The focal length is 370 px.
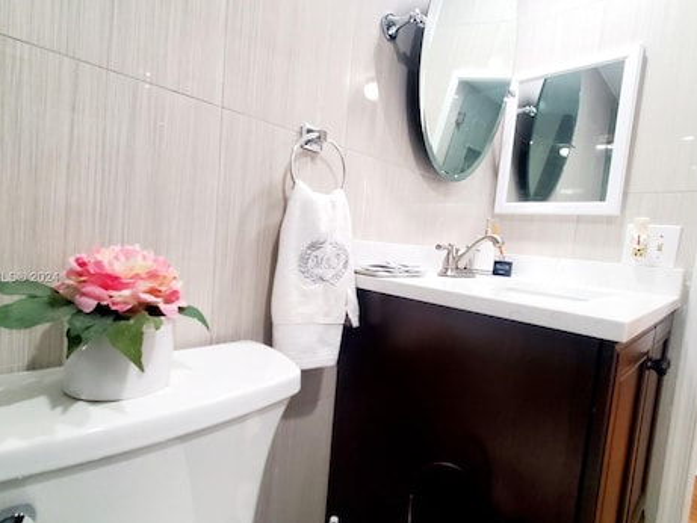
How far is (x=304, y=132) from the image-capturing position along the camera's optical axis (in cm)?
78

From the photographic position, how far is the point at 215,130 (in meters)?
0.66

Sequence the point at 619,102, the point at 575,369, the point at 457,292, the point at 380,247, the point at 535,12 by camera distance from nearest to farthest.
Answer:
1. the point at 575,369
2. the point at 457,292
3. the point at 380,247
4. the point at 619,102
5. the point at 535,12

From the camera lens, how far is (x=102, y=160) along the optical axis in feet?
1.79

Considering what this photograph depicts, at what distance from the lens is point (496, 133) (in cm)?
132

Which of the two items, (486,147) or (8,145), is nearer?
(8,145)

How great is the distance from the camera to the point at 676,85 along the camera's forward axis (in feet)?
3.48

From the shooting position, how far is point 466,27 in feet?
3.68

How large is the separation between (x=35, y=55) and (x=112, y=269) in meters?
0.31

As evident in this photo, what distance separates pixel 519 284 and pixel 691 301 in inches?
16.7

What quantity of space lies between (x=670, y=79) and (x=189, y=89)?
128 cm

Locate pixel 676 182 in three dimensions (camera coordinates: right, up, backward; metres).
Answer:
(0.92, 0.22, -1.04)

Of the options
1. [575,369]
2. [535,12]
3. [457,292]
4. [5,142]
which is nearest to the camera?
[5,142]

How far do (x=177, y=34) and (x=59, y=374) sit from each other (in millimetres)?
541

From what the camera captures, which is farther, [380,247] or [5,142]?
[380,247]

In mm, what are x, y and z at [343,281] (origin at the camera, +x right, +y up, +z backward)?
(-9, -44, -755)

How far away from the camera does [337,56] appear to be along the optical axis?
844 mm

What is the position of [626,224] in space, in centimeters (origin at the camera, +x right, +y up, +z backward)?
(85, 11, -113)

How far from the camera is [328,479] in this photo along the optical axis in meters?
0.89

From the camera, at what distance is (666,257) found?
3.42 feet

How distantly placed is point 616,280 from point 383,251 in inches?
29.2

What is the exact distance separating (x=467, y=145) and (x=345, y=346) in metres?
0.75

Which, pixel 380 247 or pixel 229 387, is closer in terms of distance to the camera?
pixel 229 387
